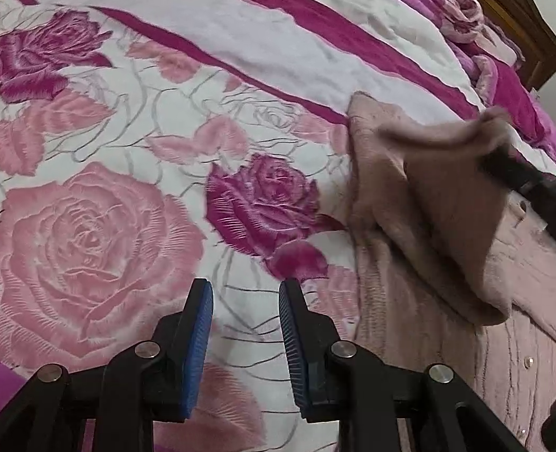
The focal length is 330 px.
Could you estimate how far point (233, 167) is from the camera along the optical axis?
0.205 meters

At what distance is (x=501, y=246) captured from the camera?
12.49 inches

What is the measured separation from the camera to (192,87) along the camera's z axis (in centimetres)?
22.9

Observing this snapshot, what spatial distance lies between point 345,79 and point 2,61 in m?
0.337

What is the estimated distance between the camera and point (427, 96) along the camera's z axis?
408 mm

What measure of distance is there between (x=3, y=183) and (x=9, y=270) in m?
0.051

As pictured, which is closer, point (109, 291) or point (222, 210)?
point (109, 291)

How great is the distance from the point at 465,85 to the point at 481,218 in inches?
24.94

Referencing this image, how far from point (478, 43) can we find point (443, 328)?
144.0 cm

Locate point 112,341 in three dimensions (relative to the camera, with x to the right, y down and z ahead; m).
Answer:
(-0.072, 0.053, 0.125)

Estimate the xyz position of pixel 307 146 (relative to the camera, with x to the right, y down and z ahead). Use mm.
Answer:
(24, -62, 247)

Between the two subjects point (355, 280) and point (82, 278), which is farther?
point (355, 280)

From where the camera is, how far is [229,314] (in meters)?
0.156

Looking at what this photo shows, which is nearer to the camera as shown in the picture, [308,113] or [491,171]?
[491,171]

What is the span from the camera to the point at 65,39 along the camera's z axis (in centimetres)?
19.7

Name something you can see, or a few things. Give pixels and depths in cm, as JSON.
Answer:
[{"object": "rose-printed bedspread", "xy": [77, 231], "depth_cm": 13.9}, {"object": "pink knitted sweater", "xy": [420, 288], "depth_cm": 21.8}]

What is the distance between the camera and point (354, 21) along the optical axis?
51.1 cm

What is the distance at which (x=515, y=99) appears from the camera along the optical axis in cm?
63.4
